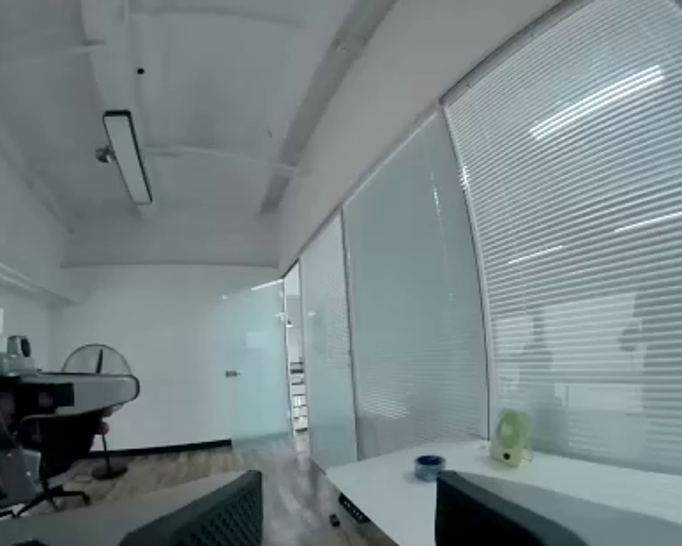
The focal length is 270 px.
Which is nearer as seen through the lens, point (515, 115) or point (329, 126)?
point (515, 115)

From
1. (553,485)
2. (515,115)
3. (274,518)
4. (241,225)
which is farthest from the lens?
(241,225)

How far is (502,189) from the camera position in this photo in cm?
85.1

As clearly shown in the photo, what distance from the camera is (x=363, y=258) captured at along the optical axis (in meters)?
1.673

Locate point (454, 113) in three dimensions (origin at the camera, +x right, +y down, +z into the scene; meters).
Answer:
(0.471, -0.708, 1.067)

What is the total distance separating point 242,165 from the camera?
281.5cm

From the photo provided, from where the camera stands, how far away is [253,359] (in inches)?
116.66

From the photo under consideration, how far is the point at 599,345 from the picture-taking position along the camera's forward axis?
1.630 feet

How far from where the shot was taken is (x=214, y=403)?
8.589ft

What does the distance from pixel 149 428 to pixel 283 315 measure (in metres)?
2.058

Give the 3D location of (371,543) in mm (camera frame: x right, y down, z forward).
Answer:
(139, 1363, 919)

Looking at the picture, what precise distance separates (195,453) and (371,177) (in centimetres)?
316.2

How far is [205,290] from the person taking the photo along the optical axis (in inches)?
119.32

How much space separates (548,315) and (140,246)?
3.811 m

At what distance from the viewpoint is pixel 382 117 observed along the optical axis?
5.018 feet

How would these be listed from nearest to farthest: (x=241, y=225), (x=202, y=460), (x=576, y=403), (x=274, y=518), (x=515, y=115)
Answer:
1. (x=576, y=403)
2. (x=515, y=115)
3. (x=274, y=518)
4. (x=202, y=460)
5. (x=241, y=225)

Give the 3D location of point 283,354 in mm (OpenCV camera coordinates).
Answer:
(-718, 977, 3135)

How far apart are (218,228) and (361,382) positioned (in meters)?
2.804

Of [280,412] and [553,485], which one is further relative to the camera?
[280,412]

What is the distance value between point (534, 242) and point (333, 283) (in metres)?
1.445

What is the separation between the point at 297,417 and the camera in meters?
2.924

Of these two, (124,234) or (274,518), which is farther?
(124,234)

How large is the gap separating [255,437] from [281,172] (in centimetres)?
292.2
